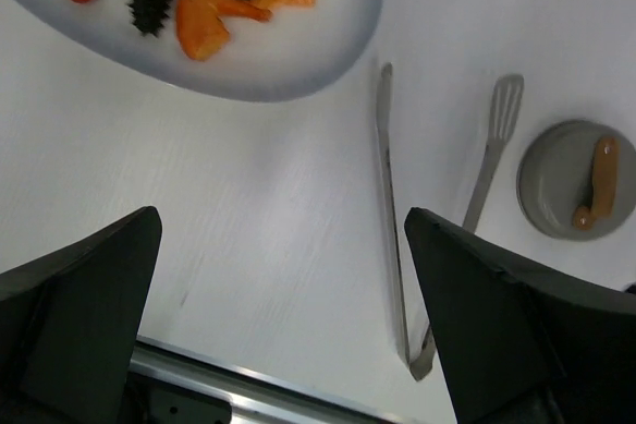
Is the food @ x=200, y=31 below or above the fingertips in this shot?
Above

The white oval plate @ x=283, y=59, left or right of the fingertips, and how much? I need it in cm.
Left: 0.6 centimeters

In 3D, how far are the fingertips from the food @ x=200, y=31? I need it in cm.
~20.8 centimeters

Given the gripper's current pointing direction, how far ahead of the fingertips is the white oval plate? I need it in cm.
~20.1 centimeters

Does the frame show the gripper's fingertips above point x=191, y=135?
No

